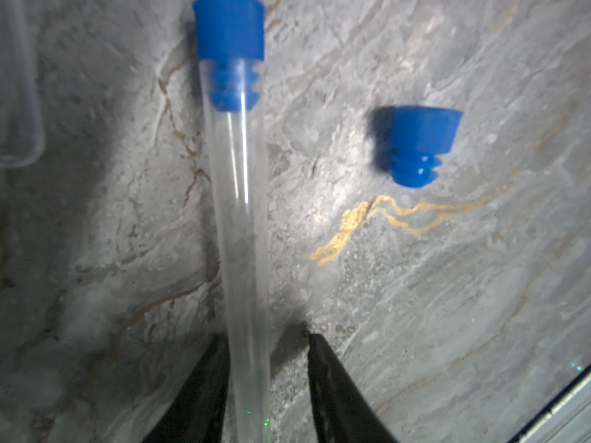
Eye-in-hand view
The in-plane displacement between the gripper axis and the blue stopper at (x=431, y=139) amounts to 4.2 centimetres to the right and 7.4 centimetres up.
